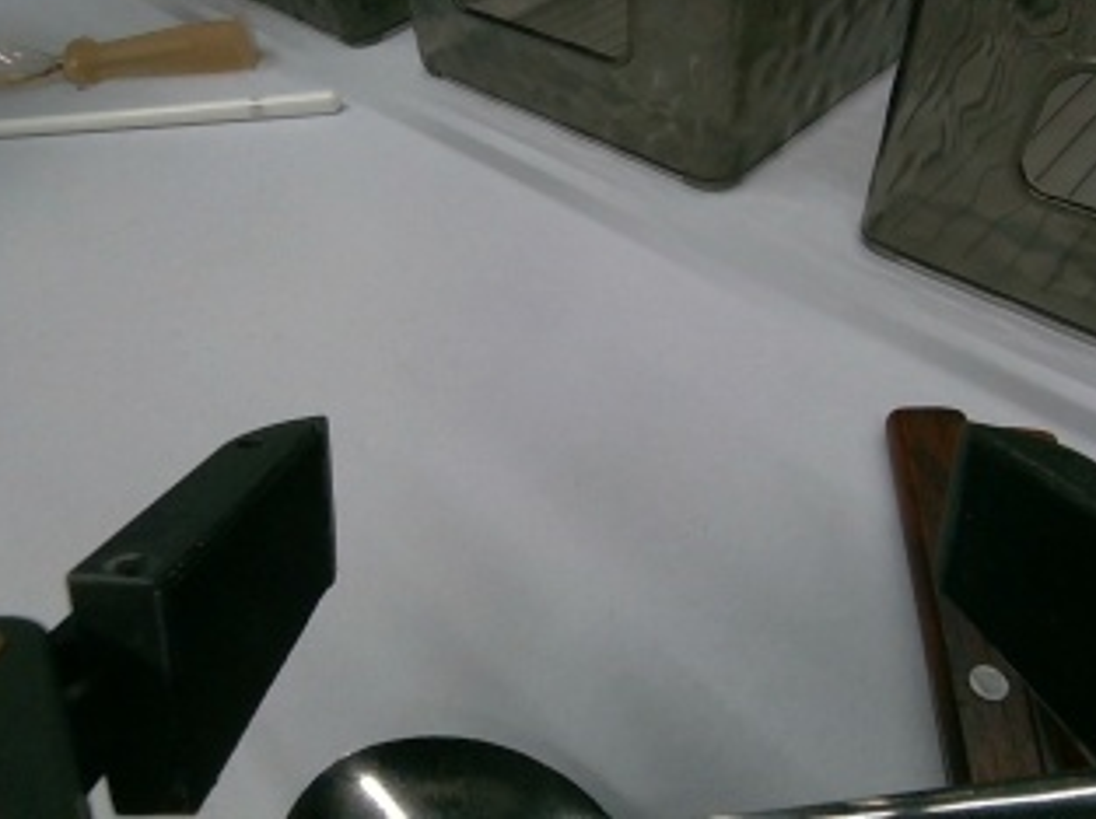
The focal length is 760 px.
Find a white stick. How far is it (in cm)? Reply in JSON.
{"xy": [320, 103], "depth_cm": 28.4}
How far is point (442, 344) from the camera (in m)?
0.196
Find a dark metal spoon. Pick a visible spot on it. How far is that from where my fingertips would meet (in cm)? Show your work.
Where the fingertips would meet: pixel (619, 443), depth ≈ 11.2 cm
Dark metal spoon: pixel (421, 775), depth ≈ 11.9 cm
Ahead = object depth - fingertip depth = 11.9 - 11.2 = 0.7 cm
Right of the fingertips ≈ -3.0 cm
Down from the fingertips ≈ 5.2 cm
Straight-line distance = sqrt(ahead^2 + right^2 + down^2) = sqrt(0.7^2 + (-3.0)^2 + 5.2^2) = 6.0 cm
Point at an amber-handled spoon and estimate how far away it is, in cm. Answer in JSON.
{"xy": [201, 47], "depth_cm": 31.1}
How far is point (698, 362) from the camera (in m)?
0.183
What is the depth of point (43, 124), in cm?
29.9
